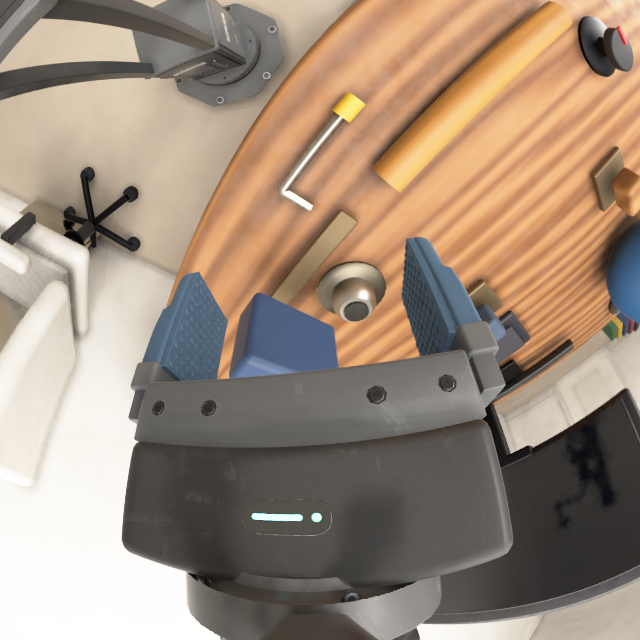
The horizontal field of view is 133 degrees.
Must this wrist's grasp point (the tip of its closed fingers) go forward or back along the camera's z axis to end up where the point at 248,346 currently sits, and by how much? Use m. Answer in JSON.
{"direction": "forward", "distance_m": 0.109}

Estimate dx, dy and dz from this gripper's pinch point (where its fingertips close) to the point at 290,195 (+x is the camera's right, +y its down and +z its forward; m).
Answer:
(-0.025, -0.119, 0.150)

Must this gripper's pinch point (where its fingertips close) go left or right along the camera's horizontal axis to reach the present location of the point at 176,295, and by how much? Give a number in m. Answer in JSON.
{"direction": "left", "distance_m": 0.056}

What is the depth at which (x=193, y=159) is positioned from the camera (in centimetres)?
85.0

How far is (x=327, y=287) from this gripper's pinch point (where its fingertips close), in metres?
0.248

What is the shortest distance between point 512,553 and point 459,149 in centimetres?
81.8

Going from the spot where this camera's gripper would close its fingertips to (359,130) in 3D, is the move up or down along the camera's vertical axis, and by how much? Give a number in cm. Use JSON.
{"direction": "up", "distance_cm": 18.1}

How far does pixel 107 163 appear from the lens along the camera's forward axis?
77.6 cm

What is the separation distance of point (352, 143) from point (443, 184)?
0.121 metres

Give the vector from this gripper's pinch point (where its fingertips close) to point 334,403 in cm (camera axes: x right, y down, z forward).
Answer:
(1.1, 3.7, -6.8)

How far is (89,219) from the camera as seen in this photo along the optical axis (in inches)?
33.34

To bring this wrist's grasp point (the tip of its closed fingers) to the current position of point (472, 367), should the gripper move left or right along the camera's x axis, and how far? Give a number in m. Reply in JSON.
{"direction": "right", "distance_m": 0.052}

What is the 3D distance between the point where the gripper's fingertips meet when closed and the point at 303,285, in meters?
0.243

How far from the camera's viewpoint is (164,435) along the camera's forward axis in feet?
0.202

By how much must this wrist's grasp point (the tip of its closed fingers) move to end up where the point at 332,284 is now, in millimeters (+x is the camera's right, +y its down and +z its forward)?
(24, -31, 243)

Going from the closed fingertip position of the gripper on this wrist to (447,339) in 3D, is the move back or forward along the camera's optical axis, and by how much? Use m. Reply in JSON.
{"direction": "back", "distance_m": 0.049}

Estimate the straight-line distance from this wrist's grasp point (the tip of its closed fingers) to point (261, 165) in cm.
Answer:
20.8

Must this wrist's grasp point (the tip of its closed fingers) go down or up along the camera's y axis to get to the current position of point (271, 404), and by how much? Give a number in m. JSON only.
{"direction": "down", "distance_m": 0.038}

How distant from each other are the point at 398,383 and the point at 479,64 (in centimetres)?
31.5

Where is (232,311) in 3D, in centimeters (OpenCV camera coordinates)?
(-13.7, -1.3, 41.5)
